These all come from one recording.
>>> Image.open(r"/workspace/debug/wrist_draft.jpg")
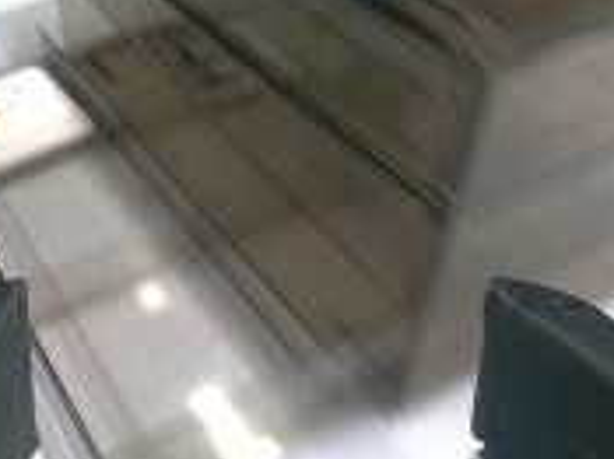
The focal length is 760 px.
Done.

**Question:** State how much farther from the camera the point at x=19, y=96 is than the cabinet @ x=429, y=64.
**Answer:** 158 mm

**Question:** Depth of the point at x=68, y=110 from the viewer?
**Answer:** 307 mm

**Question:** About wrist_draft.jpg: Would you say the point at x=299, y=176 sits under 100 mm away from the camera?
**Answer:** no

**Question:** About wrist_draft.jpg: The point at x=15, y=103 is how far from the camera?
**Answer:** 308 mm

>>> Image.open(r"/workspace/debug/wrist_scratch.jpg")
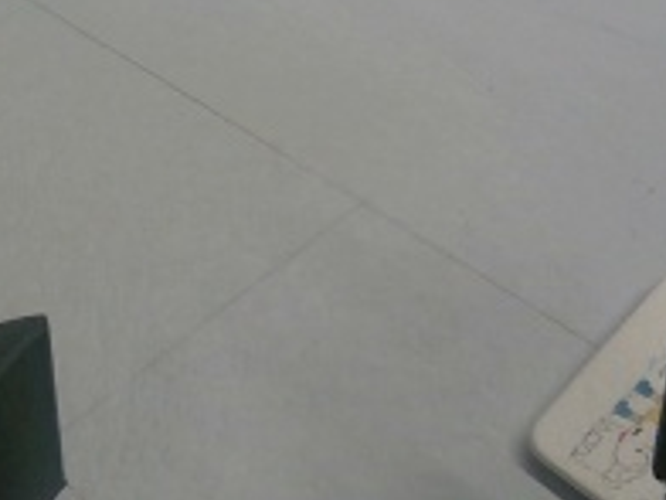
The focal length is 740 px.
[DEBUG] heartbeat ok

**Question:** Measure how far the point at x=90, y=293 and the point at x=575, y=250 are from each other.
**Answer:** 110 mm

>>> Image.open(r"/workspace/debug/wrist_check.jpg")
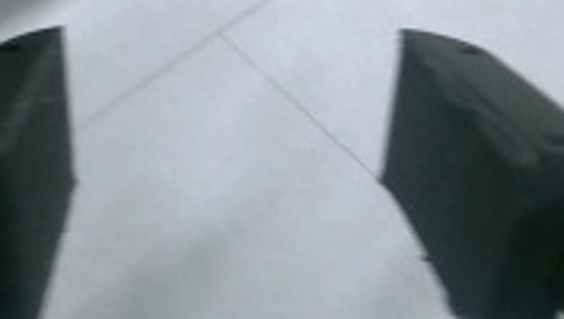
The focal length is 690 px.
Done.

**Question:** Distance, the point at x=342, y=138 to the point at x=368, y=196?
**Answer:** 14 mm

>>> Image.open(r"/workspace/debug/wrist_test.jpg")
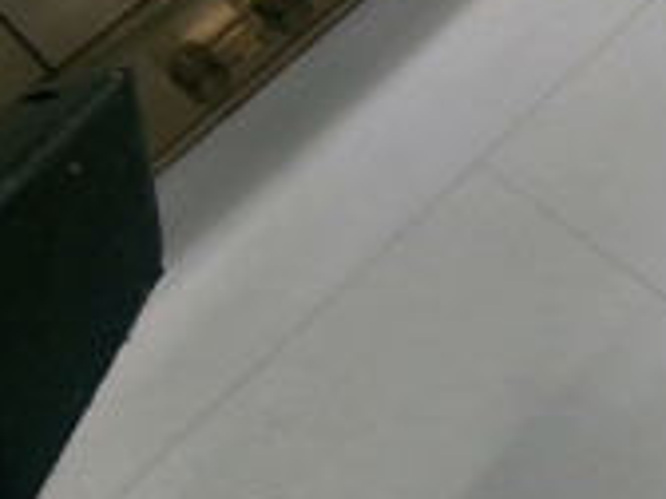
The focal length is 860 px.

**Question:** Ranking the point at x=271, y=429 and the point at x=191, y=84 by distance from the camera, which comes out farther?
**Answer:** the point at x=191, y=84

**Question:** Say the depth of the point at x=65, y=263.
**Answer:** 82 mm

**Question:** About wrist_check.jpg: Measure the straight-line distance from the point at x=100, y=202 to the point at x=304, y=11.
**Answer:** 67 mm

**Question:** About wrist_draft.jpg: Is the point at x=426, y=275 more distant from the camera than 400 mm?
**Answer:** no

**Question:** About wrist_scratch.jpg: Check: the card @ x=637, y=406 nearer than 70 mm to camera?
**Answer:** no

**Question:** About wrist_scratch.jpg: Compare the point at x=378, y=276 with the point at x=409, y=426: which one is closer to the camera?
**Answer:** the point at x=409, y=426

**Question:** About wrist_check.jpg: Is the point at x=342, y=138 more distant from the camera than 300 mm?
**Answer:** no

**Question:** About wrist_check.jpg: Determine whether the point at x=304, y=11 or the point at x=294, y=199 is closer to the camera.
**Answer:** the point at x=294, y=199

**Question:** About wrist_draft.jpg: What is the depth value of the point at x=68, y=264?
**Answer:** 243 mm

